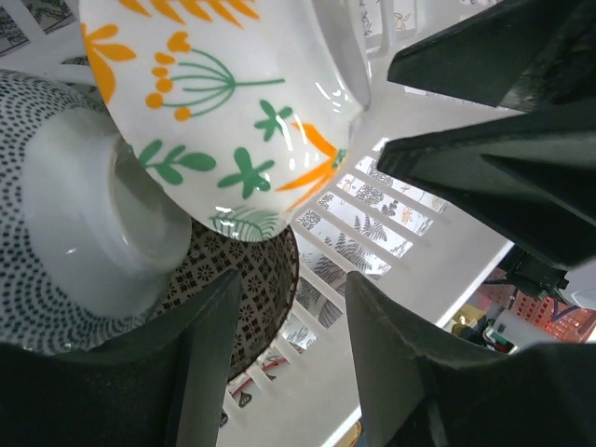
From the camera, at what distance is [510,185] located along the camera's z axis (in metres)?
0.126

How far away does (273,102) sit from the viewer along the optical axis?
4.29 inches

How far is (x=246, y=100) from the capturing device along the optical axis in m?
0.107

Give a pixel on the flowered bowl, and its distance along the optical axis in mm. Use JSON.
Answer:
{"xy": [223, 121], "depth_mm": 106}

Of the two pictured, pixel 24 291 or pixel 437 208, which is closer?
pixel 24 291

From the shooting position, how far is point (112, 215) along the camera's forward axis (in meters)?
0.099

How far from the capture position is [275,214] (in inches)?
5.27

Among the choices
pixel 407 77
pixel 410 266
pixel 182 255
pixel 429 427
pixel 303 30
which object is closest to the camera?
pixel 429 427

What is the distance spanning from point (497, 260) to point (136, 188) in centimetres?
18.4

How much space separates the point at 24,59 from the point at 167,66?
83 millimetres

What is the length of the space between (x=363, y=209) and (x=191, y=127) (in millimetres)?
156

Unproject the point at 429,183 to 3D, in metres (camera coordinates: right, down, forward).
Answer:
(0.048, -0.017, 0.135)

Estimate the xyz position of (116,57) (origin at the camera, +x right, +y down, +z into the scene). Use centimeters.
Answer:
(-5.2, -4.9, 10.2)

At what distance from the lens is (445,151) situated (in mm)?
122

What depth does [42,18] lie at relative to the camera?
0.461 feet

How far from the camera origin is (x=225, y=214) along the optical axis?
0.123m

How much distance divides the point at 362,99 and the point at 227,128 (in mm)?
58

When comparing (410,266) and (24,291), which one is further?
(410,266)
